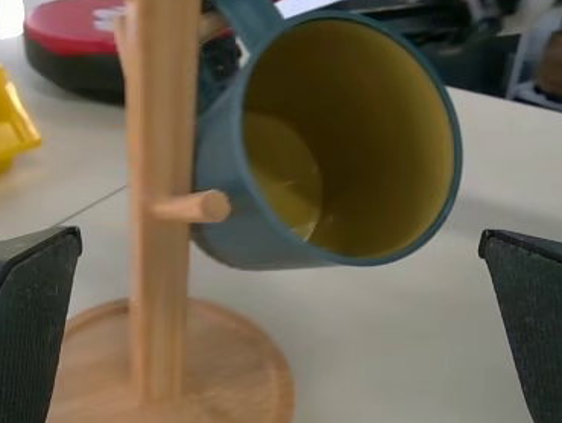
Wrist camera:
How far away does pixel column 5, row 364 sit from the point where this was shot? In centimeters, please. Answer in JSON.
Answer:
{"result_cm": 7.0}
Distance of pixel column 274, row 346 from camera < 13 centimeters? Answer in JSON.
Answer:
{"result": false}
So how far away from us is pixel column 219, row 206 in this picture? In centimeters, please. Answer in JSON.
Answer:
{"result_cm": 17.6}
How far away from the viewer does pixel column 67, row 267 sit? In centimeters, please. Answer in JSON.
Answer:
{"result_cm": 9.5}
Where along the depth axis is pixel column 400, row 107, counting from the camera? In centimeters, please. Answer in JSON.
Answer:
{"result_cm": 21.6}
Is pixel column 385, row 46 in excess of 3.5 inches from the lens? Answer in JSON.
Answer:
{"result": true}
